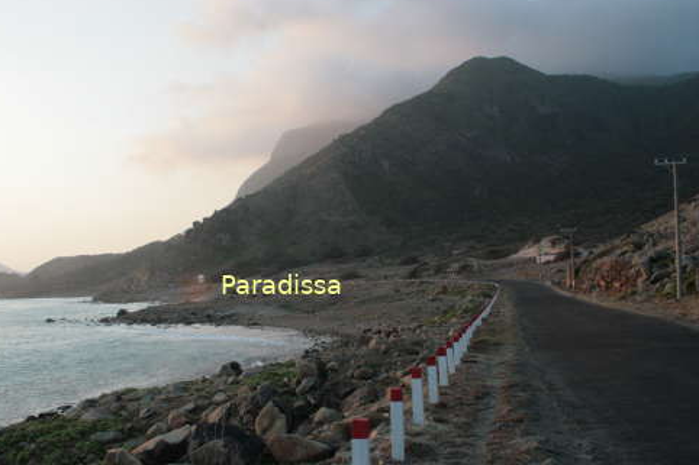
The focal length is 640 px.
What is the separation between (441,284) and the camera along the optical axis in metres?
56.5

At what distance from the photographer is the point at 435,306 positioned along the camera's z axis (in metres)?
44.6

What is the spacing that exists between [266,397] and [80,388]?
49.2 feet

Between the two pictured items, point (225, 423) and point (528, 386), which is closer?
point (225, 423)

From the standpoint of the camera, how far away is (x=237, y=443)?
29.2 ft

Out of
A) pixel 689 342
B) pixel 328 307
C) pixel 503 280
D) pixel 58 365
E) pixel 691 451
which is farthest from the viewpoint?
pixel 503 280

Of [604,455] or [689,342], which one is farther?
[689,342]

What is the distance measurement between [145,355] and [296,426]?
2488 centimetres

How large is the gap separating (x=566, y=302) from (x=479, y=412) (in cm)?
2912

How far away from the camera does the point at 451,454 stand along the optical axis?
803 centimetres

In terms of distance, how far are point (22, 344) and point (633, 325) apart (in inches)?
1608

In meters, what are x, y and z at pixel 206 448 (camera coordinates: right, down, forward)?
(-1.99, 3.02, 8.64)

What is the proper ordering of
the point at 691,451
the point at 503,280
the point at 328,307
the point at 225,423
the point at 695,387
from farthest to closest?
the point at 503,280 → the point at 328,307 → the point at 695,387 → the point at 225,423 → the point at 691,451

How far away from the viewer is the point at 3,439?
1492 cm

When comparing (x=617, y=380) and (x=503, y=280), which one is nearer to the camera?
(x=617, y=380)

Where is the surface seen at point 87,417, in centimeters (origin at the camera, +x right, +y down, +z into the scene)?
(-715, 507, 1674)

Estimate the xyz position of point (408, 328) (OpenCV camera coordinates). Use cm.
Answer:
(303, 503, 3344)

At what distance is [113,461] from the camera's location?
331 inches

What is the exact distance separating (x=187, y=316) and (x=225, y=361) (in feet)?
106

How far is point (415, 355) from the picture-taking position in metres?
20.9

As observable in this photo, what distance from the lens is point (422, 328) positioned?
31.4 metres

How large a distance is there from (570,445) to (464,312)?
26277mm

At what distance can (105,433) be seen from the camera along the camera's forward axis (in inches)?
564
